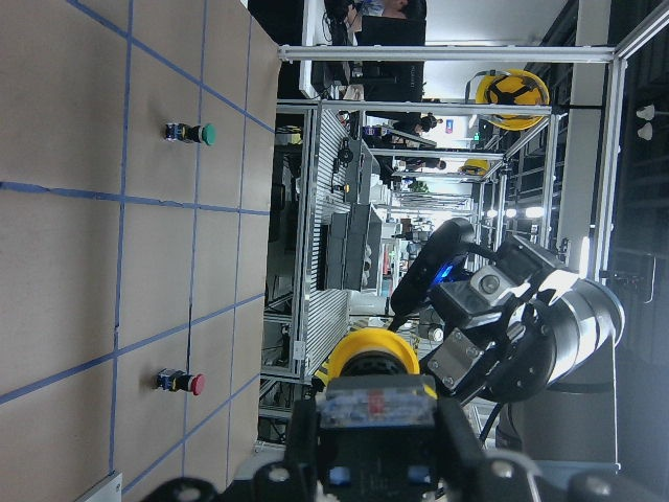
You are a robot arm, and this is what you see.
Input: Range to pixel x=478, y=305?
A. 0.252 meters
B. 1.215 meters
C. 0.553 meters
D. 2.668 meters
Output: A.
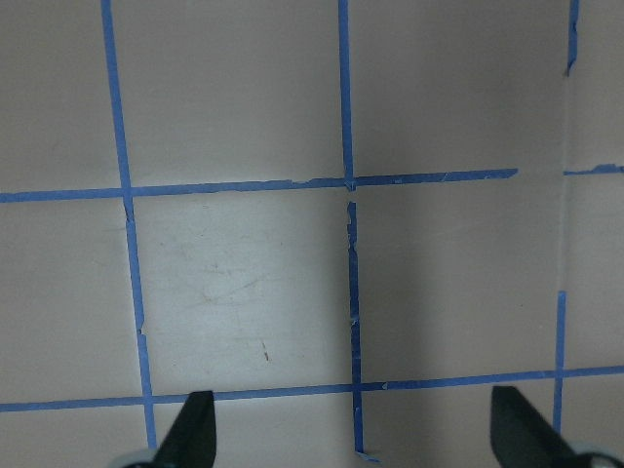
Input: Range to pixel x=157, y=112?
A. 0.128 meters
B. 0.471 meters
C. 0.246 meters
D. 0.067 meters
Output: B.
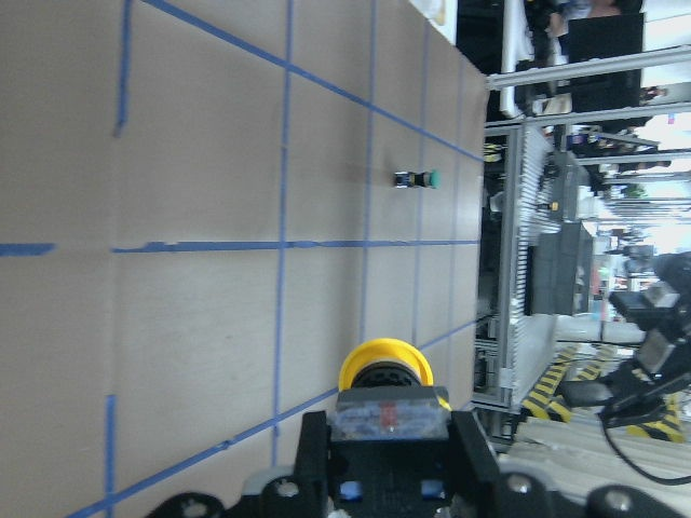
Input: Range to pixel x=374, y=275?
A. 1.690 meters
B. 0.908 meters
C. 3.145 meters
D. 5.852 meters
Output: B.
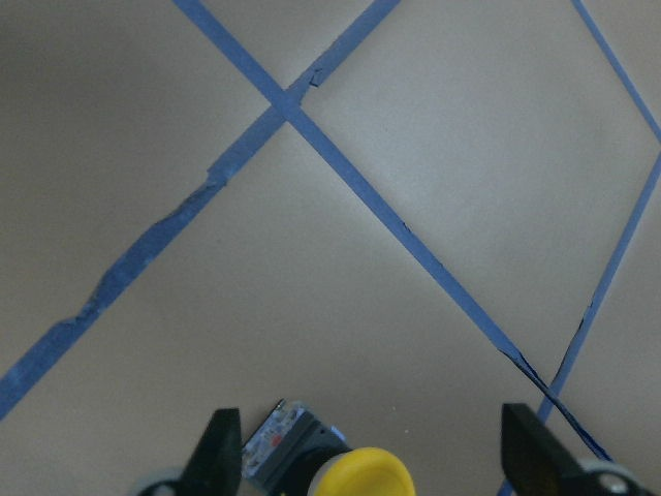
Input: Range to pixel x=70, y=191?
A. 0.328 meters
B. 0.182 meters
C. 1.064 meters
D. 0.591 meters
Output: B.
